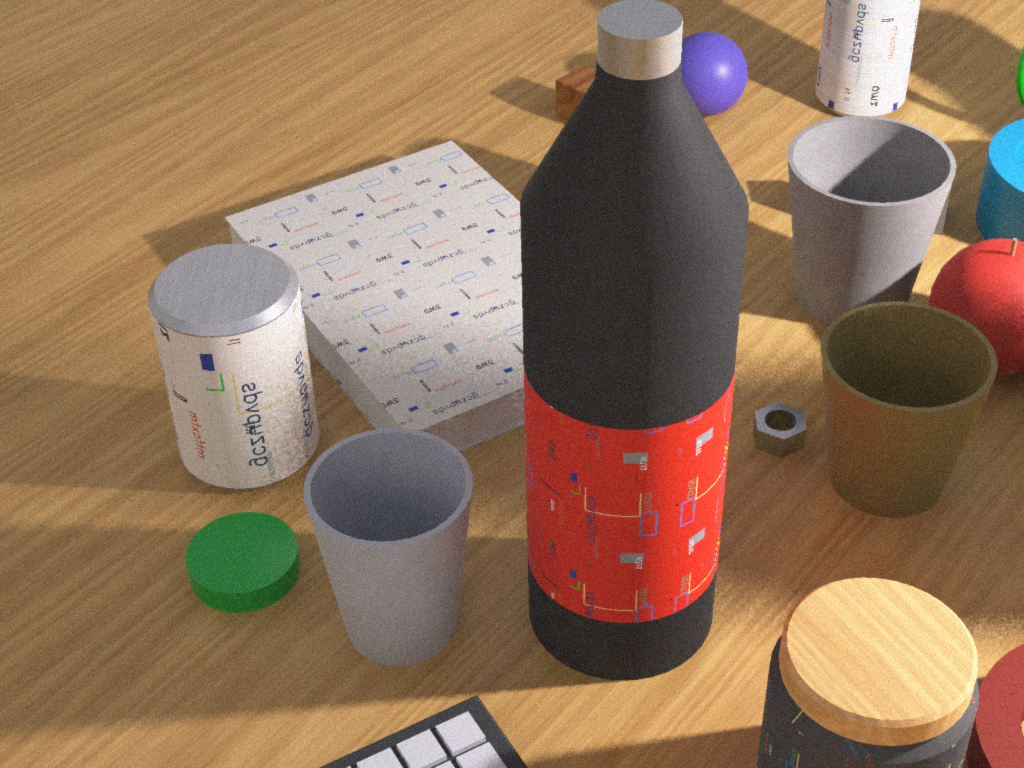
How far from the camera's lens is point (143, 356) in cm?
92.2

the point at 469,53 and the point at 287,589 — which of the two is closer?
the point at 287,589

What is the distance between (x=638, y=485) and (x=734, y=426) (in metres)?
0.222

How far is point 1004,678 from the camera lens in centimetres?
70.2

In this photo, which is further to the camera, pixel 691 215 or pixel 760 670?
pixel 760 670

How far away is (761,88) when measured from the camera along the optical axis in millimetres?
1134

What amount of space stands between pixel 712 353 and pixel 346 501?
8.03 inches

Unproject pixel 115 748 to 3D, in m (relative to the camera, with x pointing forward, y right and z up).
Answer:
(0.713, -0.176, -0.162)

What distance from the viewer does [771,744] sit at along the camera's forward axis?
0.648 m

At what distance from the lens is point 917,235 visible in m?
0.877

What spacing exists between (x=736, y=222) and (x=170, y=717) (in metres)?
0.342

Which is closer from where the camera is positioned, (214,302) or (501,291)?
(214,302)

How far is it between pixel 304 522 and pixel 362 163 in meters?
0.335

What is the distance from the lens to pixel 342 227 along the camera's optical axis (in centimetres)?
96.9

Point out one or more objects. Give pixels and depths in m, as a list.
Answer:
- ball (712,71): 1.067 m
- book (409,290): 0.919 m

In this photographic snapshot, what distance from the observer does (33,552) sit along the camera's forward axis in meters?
0.806

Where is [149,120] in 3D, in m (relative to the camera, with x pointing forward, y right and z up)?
(1.119, -0.253, 0.184)

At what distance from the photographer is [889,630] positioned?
63.1 cm
